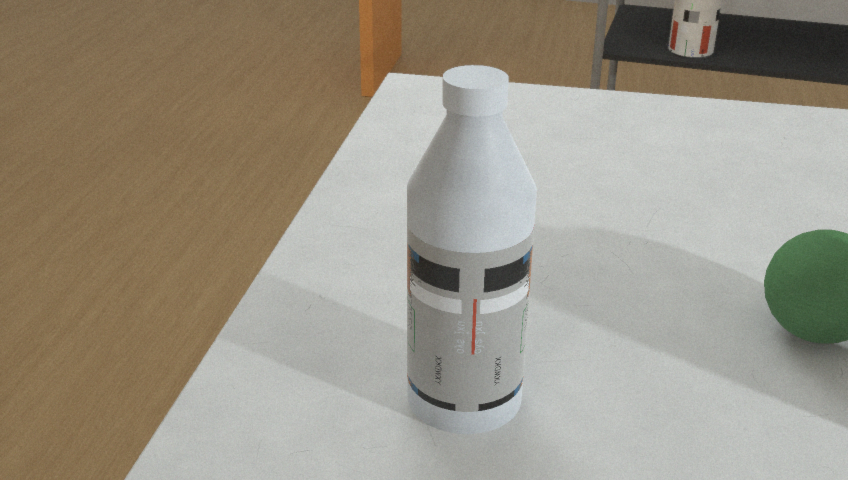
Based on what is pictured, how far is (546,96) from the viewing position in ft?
3.015

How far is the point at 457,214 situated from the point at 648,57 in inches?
50.34

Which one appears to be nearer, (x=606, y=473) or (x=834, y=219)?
(x=606, y=473)

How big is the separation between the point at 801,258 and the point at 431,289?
0.225 meters

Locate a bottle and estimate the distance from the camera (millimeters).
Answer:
(469, 261), 464 millimeters

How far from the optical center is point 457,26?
3544 millimetres

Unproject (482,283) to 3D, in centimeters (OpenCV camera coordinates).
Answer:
(2.8, 2.1, 47.1)

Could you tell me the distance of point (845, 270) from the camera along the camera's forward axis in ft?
1.802

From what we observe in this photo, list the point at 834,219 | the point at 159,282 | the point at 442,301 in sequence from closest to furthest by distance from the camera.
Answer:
1. the point at 442,301
2. the point at 834,219
3. the point at 159,282

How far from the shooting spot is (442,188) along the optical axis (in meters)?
0.455

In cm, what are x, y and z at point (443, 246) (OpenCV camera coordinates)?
(0.9, 0.3, 46.4)

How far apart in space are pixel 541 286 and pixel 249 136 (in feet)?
7.123

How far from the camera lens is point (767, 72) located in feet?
5.238

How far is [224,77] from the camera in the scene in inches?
121.90

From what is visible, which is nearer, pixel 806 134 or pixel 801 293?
pixel 801 293

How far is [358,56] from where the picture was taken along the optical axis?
3269mm

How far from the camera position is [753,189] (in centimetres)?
76.0

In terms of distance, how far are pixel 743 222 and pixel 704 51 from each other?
992 millimetres
